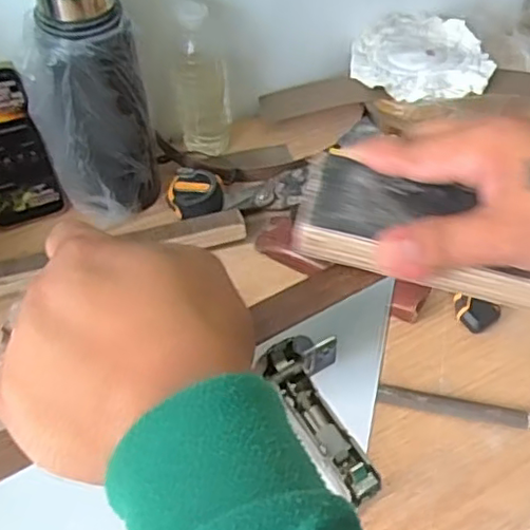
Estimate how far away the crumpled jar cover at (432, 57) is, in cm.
86.2
